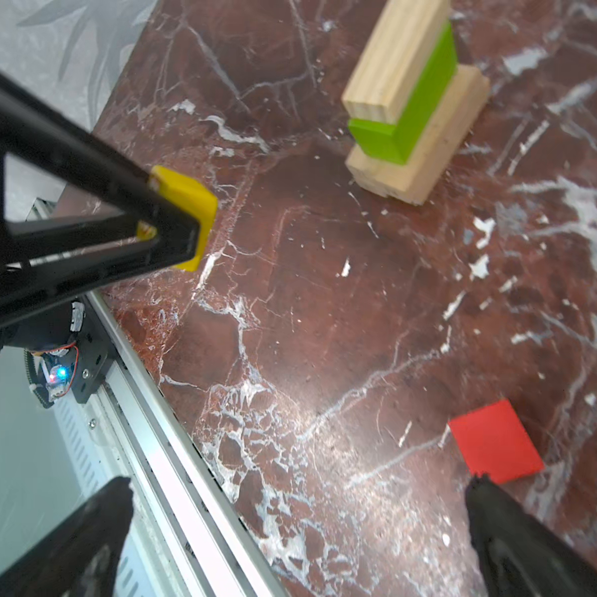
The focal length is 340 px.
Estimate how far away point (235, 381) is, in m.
0.271
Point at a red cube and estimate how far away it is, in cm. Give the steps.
Location: (496, 442)
Endpoints: (464, 460), (526, 431)
Span in pixels = √((526 - 464)² + (460 - 431)²) = 68 px
Real span ≈ 3.1 cm
Distance from the camera = focal length × real span / span in pixels = 340 × 3.1 / 68 = 15.5 cm
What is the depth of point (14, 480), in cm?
42.0
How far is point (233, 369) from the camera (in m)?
0.276
